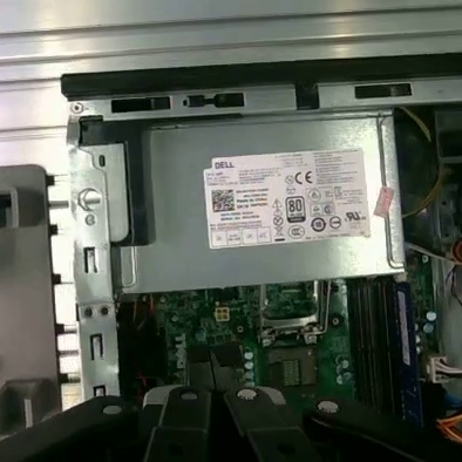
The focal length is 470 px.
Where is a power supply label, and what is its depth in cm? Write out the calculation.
Location: (270, 198)
Edges: (207, 203), (366, 191)
Apparent size = sqrt((366 - 207)**2 + (203 - 191)**2) = 159 px
Actual size ~ 7.7 cm
Distance = focal length * actual size / apparent size = 470 * 7.7 / 159 = 22.8 cm
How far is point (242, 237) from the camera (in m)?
0.221
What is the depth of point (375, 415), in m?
0.104
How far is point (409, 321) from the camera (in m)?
0.336
